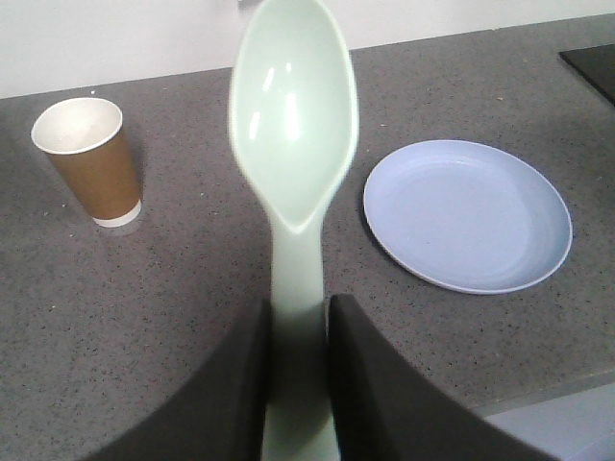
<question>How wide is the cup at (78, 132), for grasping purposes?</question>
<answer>Close to 7.8 cm.</answer>
